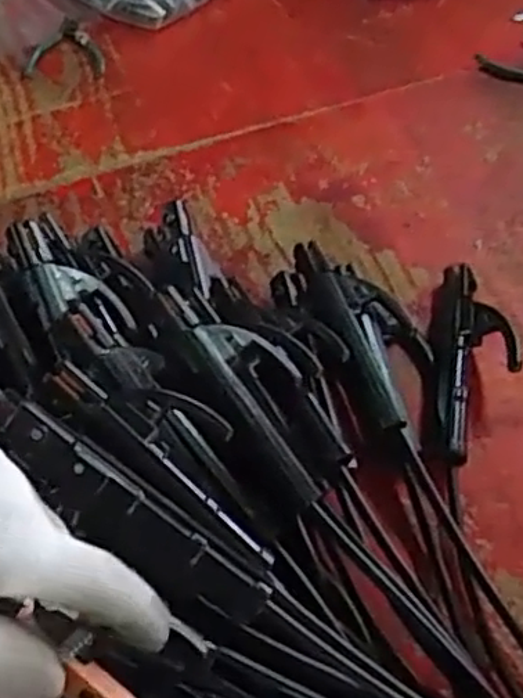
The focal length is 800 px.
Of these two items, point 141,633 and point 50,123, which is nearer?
point 141,633

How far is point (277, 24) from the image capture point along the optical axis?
101.2 cm

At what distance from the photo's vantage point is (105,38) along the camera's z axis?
98.5cm

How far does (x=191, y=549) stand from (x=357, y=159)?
51.1 centimetres

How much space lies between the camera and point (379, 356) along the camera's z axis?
0.708m

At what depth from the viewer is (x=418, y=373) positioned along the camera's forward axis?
728mm

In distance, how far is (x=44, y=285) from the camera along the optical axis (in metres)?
0.624

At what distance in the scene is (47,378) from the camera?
0.544m

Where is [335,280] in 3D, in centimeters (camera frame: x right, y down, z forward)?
(6.5, -6.2, 72.1)

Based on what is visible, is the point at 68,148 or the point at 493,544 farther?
the point at 68,148

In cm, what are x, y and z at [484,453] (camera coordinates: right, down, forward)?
(18.8, 8.8, 70.1)

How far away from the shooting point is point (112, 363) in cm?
58.9

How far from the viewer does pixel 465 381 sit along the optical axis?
0.710m

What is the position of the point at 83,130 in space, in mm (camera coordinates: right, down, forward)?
(-203, -249, 896)

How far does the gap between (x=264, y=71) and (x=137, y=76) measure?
0.155m

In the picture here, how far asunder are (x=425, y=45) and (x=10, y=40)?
51.2 centimetres

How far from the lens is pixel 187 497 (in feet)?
1.763

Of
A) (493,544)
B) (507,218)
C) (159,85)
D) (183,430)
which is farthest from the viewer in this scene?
(159,85)

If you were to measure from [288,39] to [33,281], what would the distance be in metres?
0.537

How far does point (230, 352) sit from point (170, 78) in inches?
18.83

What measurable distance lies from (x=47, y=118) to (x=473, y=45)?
525 mm

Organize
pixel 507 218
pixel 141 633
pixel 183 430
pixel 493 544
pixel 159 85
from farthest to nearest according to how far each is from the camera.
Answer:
pixel 159 85
pixel 507 218
pixel 493 544
pixel 183 430
pixel 141 633

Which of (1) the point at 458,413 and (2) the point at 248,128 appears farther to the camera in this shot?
(2) the point at 248,128
